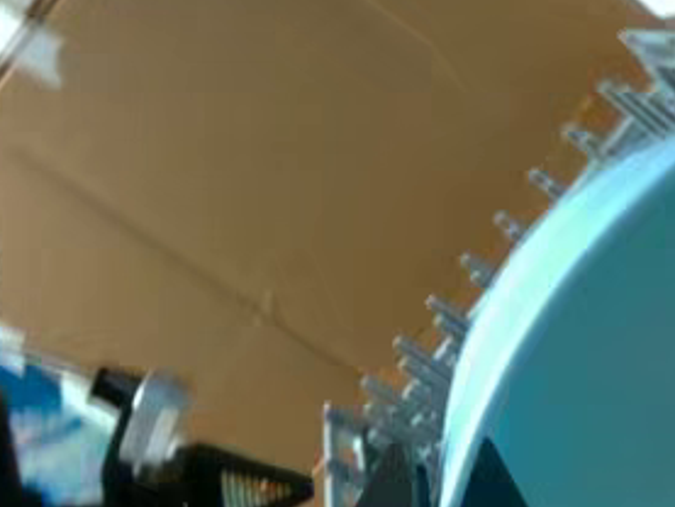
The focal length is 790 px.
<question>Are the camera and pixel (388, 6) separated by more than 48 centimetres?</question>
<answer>Yep</answer>
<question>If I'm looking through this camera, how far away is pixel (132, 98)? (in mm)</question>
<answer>Around 974 millimetres.</answer>
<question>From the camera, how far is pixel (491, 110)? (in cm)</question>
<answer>Its depth is about 99.8 centimetres.</answer>
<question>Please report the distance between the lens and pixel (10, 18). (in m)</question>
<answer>0.953 metres from the camera.</answer>
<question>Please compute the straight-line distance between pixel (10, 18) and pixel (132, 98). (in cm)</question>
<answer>The distance is about 16.3 centimetres.</answer>
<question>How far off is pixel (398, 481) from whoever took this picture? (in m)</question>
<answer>Depth: 0.081 metres.</answer>
